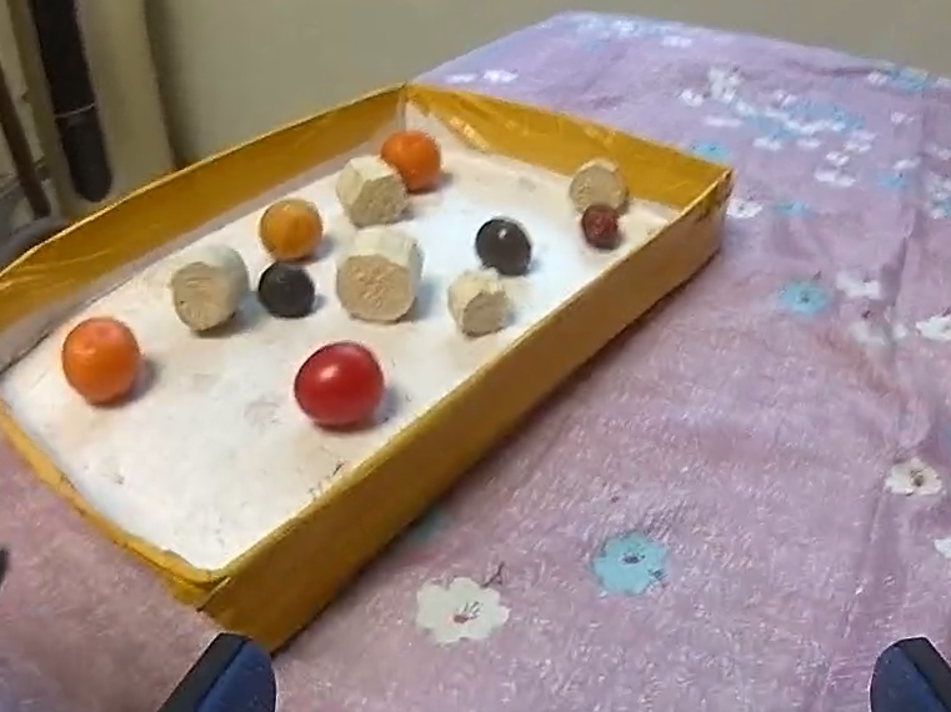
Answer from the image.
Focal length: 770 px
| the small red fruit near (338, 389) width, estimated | 0.031 meters. |
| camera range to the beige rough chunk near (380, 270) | 0.305 meters. |
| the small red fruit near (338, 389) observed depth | 0.256 meters. |
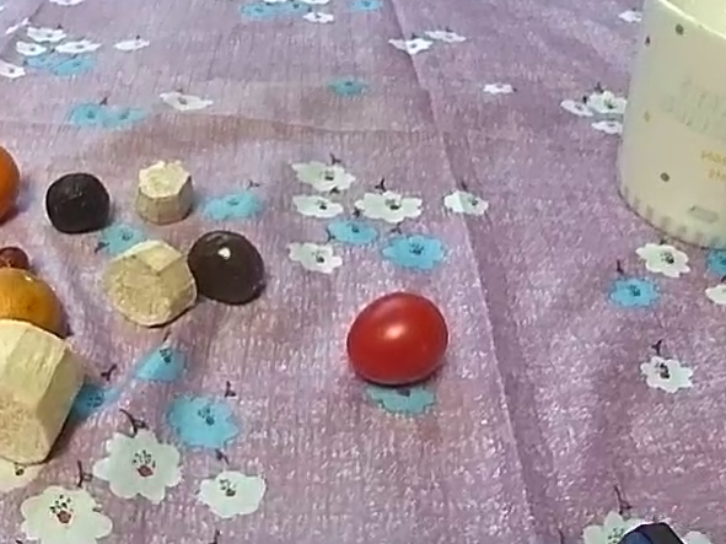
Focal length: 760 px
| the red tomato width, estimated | 0.032 meters. |
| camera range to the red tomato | 0.232 meters. |
